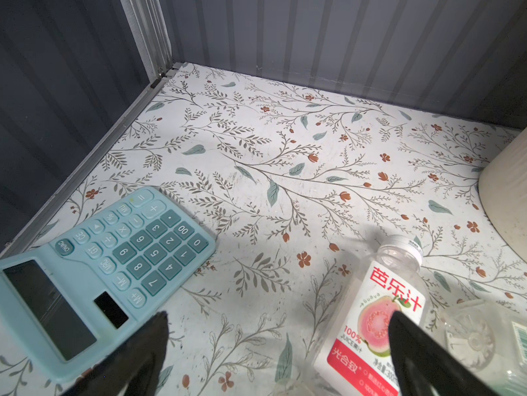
If a robot correctly reported which side of the guava juice bottle at 381,309 the light blue calculator at 104,268 is on, what did it report, right or left? Answer in JSON.
Answer: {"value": "left"}
Suppose a robot labels objects in order along a horizontal pass, and the guava juice bottle at 381,309 gets a later label than the light blue calculator at 104,268. Did it start at the left or right? Answer in JSON.
Answer: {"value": "left"}
